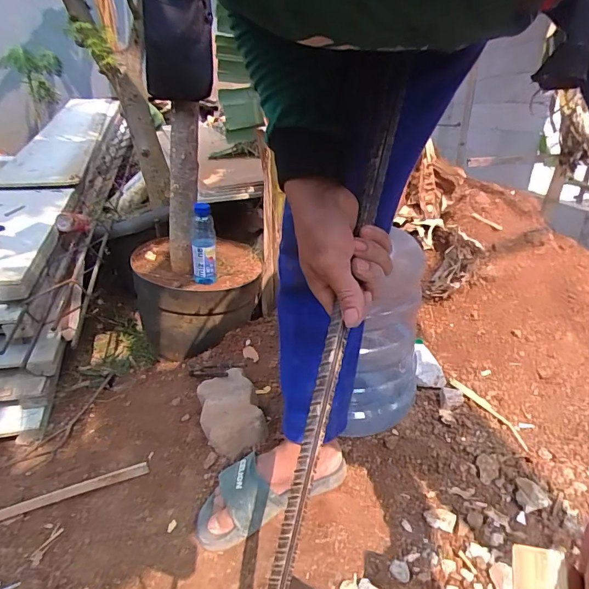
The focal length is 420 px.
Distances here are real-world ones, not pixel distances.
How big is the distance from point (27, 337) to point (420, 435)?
901 mm

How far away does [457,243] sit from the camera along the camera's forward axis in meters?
1.25

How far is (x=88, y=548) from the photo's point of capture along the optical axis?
2.390 feet

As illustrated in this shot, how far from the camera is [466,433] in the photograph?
810mm

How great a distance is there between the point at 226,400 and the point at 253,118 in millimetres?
1498

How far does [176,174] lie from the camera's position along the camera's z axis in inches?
43.18

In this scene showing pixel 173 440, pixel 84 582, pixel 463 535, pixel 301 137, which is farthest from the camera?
pixel 173 440

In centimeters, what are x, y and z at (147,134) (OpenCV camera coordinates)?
(-48.7, -53.1, 139.3)

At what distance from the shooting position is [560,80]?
36.3 cm

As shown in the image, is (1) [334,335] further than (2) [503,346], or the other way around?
(2) [503,346]

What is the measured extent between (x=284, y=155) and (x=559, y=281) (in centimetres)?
109.3

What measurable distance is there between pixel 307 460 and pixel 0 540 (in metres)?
0.72

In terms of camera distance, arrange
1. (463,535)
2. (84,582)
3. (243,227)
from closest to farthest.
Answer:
(463,535) → (84,582) → (243,227)

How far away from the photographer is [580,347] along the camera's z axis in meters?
1.03

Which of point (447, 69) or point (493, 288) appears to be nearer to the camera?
point (447, 69)

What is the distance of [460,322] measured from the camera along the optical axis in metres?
1.11

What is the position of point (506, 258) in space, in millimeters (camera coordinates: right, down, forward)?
(632, -109, 1256)

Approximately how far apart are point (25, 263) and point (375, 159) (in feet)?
3.16

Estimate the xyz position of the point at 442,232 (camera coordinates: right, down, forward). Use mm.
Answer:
(483, -202, 1377)

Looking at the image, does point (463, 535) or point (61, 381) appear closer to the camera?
point (463, 535)

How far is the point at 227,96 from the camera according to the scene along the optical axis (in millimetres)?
1929

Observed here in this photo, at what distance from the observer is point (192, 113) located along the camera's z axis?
1.07 metres

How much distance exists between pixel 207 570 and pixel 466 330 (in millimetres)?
796
